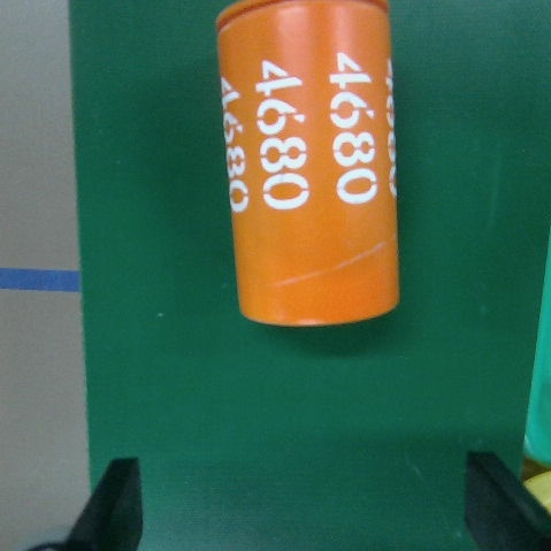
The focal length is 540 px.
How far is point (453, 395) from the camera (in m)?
0.178
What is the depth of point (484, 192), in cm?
16.6
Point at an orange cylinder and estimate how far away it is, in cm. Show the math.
Location: (310, 170)
Opposite edges: (227, 164), (395, 157)
Size in the image = √((395 - 227)² + (164 - 157)²) = 168 px
True size ≈ 4.5 cm
Distance from the camera = focal length × true size / size in the image = 540 × 4.5 / 168 = 14.5 cm
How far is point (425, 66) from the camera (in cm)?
16.0
